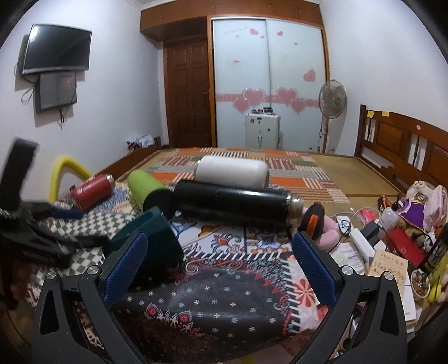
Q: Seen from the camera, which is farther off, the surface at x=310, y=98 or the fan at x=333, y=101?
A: the surface at x=310, y=98
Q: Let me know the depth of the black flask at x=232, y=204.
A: 253 mm
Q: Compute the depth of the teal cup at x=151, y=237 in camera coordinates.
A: 163 mm
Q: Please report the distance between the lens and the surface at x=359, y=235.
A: 375 mm
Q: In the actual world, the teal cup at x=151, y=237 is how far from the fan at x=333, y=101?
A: 1890 mm
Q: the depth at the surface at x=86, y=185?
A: 322 mm
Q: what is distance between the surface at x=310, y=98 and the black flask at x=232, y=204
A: 2207 mm
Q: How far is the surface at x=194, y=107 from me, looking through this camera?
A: 2623 mm
